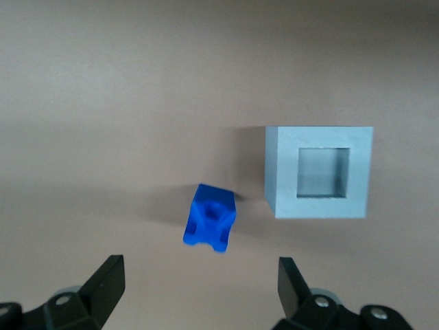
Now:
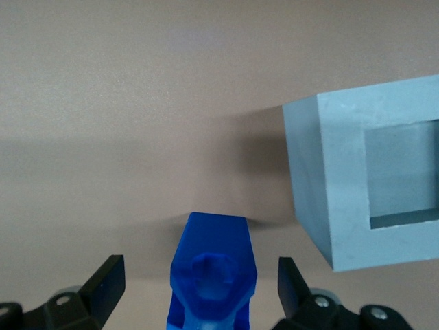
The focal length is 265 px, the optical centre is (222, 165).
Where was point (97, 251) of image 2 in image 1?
[135, 199]
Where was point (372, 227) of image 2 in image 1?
[297, 198]
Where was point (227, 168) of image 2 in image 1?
[226, 159]
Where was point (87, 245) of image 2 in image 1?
[130, 194]
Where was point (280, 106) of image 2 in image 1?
[264, 126]
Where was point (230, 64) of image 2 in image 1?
[238, 97]
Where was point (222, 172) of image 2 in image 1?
[223, 161]
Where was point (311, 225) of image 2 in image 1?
[270, 197]
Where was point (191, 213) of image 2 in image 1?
[199, 184]
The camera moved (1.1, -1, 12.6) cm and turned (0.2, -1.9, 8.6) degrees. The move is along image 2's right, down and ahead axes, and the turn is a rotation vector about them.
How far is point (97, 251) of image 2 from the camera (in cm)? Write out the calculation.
In image 1: (135, 199)
Lens distortion: small
Without the rotation = (135, 199) rotated by (-0.2, 1.9, -8.6) degrees = (151, 211)
Parallax in x = 151 - 97 = 54 px
Pixels from centre = 151 - 222 = -71 px
Depth = (focal length * move right - pixels from centre * move ahead) / parallax = (265 * 1.1 - (-71) * 12.6) / 54 = (291.5 - (-894.6)) / 54 = 1186.1 / 54 = 22.0 cm
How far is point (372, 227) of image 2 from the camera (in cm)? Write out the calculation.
In image 1: (297, 198)
Lens distortion: small
Without the rotation = (297, 198) rotated by (-0.2, 1.9, -8.6) degrees = (311, 187)
Parallax in x = 311 - 372 = -61 px
Pixels from centre = 311 - 222 = 89 px
Depth = (focal length * move right - pixels from centre * move ahead) / parallax = (265 * 1.1 - 89 * 12.6) / (-61) = (291.5 - 1121.4) / (-61) = -829.9 / (-61) = 13.6 cm
